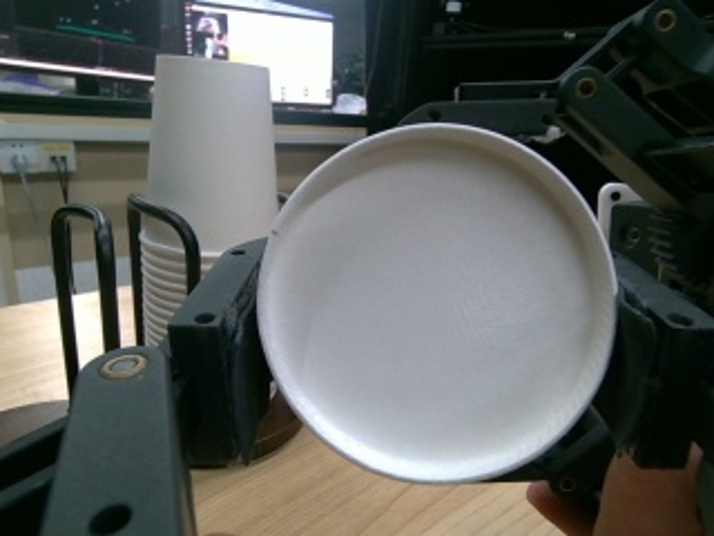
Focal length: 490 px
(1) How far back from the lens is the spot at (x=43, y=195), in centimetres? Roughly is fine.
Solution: 131 centimetres.
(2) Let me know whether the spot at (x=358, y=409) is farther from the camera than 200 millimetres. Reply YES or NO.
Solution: NO.
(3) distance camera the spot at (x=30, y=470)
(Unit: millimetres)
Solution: 68 millimetres.
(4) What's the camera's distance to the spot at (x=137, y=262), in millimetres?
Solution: 268 millimetres.
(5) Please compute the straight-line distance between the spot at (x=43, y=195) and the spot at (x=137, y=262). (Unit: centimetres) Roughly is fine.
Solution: 128 centimetres.
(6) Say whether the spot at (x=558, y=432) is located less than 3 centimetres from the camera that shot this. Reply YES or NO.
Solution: NO.
